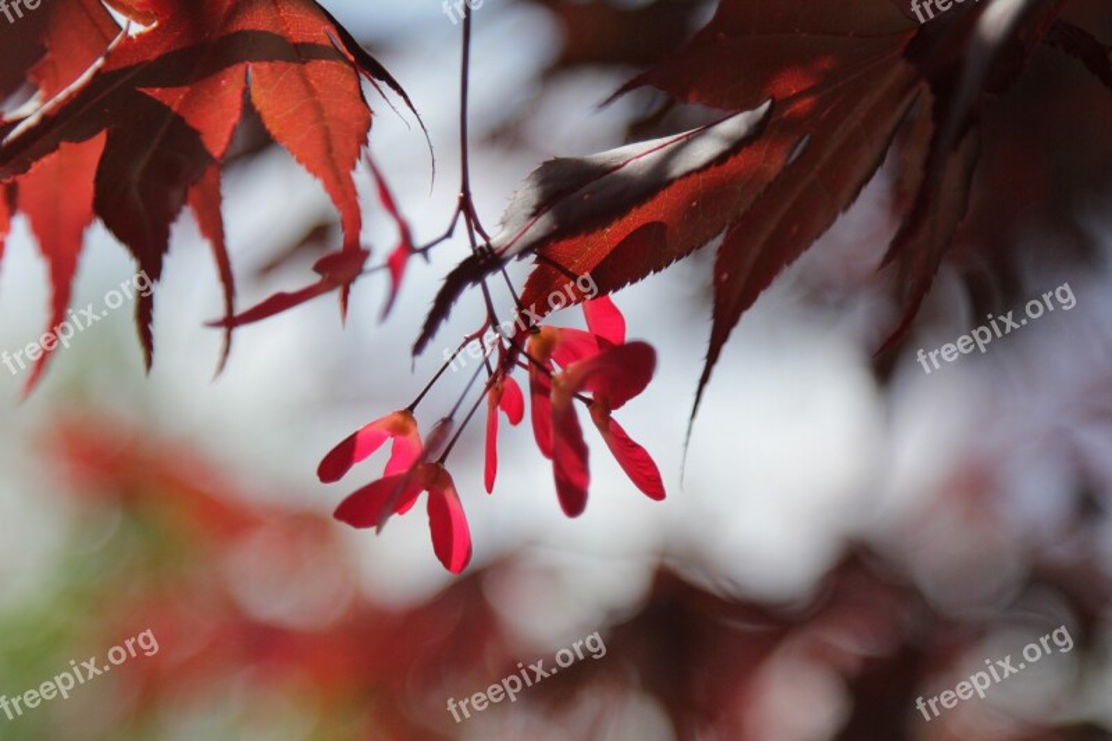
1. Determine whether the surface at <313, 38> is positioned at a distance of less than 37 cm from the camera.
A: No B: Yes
B
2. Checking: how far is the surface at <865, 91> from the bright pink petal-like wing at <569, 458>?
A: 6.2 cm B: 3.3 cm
A
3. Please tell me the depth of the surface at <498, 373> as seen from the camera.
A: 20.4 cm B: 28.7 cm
A
